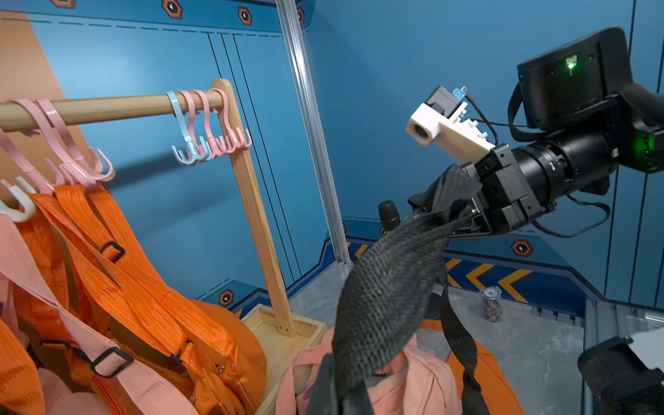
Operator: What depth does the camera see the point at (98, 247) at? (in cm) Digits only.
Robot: 33.1
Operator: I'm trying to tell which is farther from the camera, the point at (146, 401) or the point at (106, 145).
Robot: point at (106, 145)
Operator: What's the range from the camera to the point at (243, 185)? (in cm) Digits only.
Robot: 58.1
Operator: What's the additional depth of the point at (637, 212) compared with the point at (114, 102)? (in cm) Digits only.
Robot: 10.7
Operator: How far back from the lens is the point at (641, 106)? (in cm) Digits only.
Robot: 21.2
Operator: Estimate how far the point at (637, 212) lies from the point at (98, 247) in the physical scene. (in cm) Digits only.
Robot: 87.4
